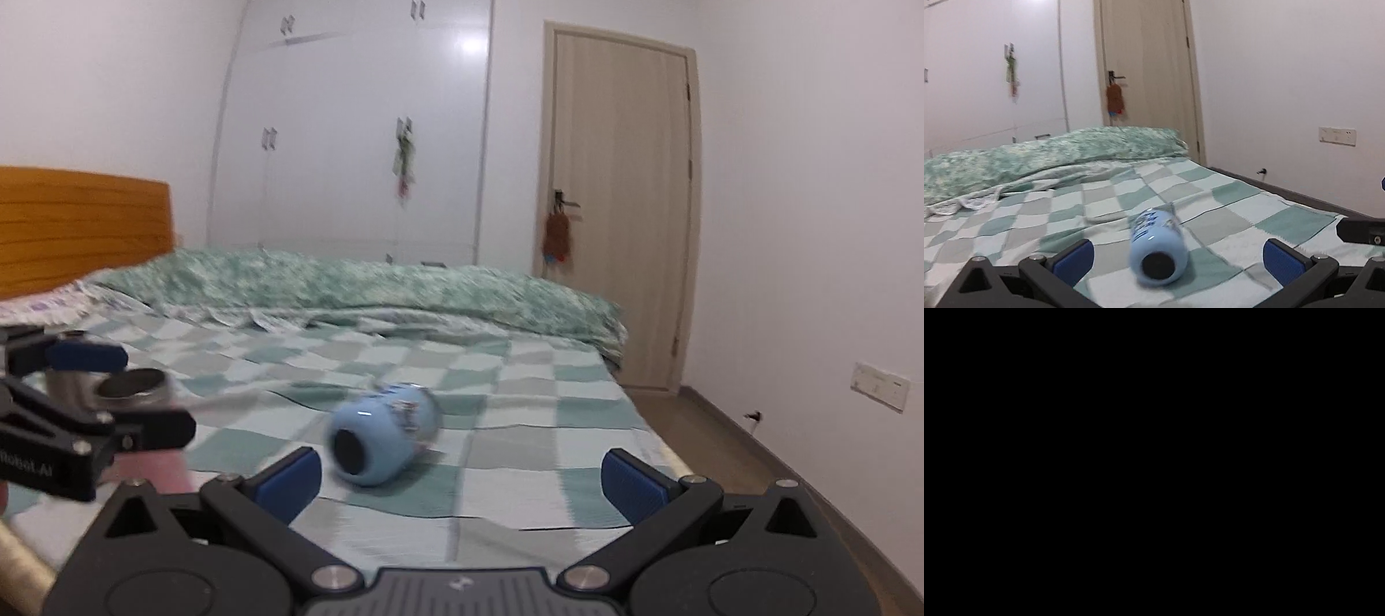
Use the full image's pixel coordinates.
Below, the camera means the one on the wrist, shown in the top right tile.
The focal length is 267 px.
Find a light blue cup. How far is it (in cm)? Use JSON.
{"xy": [1158, 246], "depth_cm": 32.6}
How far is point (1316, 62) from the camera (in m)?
1.285
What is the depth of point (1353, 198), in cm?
125.8
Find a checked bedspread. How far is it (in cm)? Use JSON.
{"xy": [1045, 219], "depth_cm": 60.5}
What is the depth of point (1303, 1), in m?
1.203
